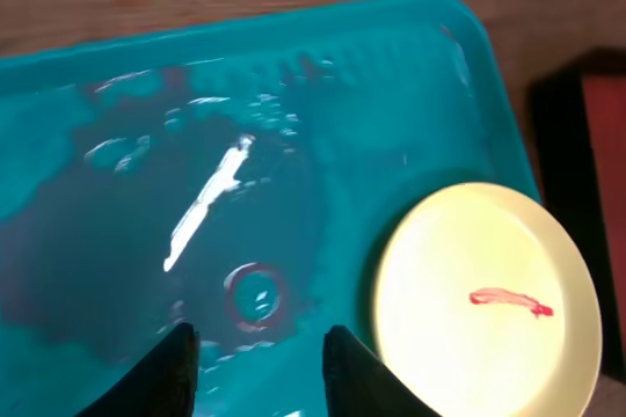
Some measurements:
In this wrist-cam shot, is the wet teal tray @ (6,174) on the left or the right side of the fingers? left
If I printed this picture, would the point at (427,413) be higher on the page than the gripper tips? no
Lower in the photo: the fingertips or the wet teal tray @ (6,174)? the fingertips
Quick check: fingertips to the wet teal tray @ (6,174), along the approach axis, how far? approx. 12.1 cm
